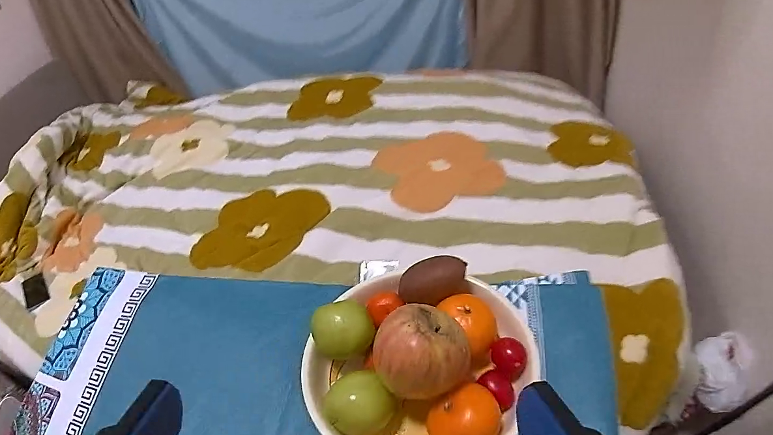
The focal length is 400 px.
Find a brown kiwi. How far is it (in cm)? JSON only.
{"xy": [434, 278], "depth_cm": 33.6}
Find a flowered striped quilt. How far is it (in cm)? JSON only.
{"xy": [278, 179], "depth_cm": 89.2}
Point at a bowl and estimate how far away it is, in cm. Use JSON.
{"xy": [318, 370], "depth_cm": 34.0}
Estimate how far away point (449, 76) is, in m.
1.069
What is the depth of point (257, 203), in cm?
85.0
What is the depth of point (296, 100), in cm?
113.9
